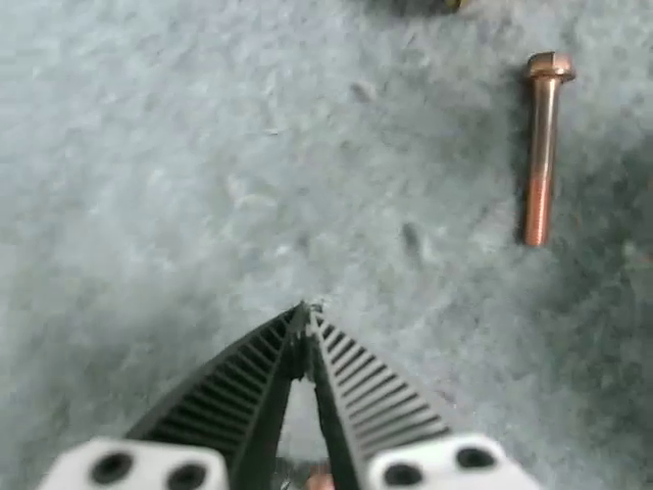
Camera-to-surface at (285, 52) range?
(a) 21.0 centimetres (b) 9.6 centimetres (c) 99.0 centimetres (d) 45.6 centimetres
(a) 21.0 centimetres
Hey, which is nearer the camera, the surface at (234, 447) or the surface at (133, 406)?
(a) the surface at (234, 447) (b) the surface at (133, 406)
(a) the surface at (234, 447)
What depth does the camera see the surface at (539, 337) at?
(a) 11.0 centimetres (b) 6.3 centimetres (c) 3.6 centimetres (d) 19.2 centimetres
(d) 19.2 centimetres
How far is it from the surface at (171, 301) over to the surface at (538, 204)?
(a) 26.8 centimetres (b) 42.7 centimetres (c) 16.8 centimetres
(c) 16.8 centimetres
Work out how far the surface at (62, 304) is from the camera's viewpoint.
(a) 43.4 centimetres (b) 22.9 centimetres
(b) 22.9 centimetres
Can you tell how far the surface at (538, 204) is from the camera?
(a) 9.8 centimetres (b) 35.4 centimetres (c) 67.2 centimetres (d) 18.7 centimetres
(d) 18.7 centimetres
